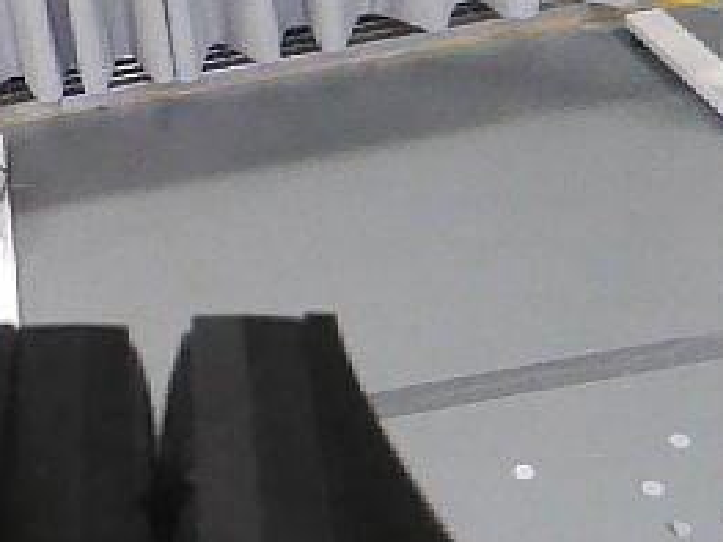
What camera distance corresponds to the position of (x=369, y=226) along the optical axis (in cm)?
178.4

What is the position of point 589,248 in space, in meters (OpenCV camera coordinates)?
(0.274, -0.030, 1.724)

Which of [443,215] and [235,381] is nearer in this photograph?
[235,381]

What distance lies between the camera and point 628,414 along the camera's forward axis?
1481 millimetres

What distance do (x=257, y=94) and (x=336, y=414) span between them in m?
2.021

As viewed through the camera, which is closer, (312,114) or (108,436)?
(108,436)

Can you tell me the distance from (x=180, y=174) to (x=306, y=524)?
1.857 meters

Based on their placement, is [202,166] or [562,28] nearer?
[202,166]

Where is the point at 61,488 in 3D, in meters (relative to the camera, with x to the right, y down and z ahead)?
(-0.022, 0.016, 0.099)

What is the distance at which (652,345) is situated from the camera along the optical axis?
5.158ft

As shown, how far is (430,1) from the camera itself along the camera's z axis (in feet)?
7.025

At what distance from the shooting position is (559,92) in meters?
2.035

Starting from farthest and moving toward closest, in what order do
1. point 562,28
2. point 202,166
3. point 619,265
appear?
point 562,28, point 202,166, point 619,265

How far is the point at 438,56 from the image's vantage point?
2159 millimetres

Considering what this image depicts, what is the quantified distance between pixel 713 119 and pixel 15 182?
0.989m

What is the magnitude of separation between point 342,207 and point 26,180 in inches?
18.94

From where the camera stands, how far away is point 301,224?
180.0 centimetres

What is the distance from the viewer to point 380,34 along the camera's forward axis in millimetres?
2179

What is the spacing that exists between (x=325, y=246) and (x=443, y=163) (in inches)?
9.62

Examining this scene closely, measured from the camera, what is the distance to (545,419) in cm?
148.3

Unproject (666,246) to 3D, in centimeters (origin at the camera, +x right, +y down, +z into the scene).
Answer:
(36.3, -3.4, 172.2)

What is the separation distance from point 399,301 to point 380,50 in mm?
641

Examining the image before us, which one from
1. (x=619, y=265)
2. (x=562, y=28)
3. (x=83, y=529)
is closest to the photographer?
(x=83, y=529)
